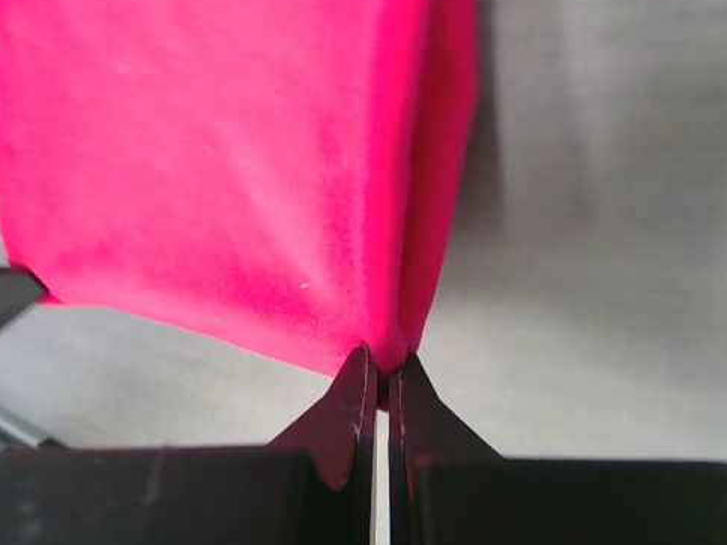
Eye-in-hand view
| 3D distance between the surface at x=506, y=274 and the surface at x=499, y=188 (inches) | 1.0 |
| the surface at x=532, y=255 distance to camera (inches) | 6.1 |
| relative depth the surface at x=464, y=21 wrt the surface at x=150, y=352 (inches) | -6.8 |
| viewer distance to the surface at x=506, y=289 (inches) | 6.4 |
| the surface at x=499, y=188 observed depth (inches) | 6.0 |
